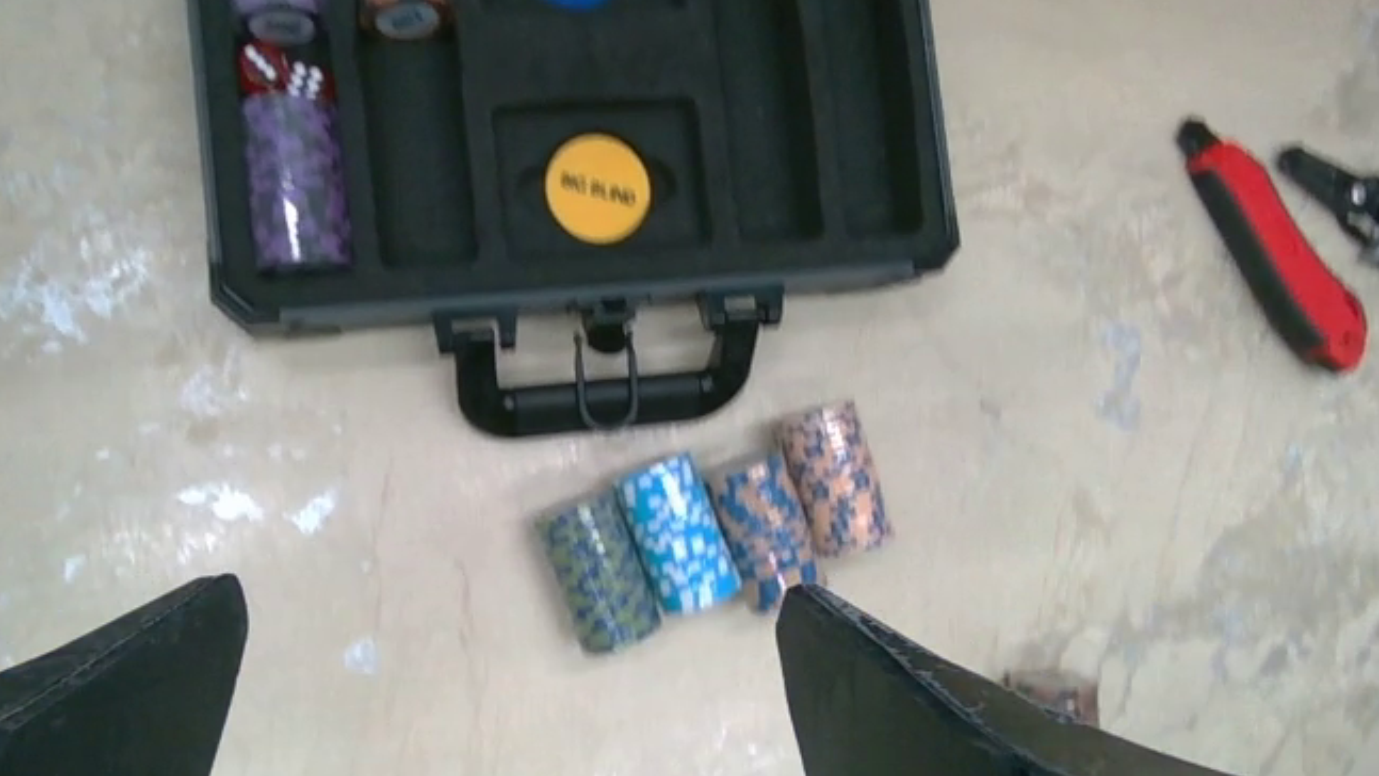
Prompt: Looking at this photo, what's the depth of the yellow BIG BLIND button?
Response: Roughly 16.3 inches.

Prompt: Width across the yellow BIG BLIND button, please.
Response: Something like 1.8 inches.

Prompt: Sanity check: how long is the handle @ (1311, 310) really?
Response: 6.3 inches.

Prompt: please estimate depth for the handle @ (1311, 310)
Response: It's about 19.4 inches away.

Prompt: Kindly provide the distance between the handle @ (1311, 310) and the yellow BIG BLIND button @ (597, 182).
Response: ~15.8 inches

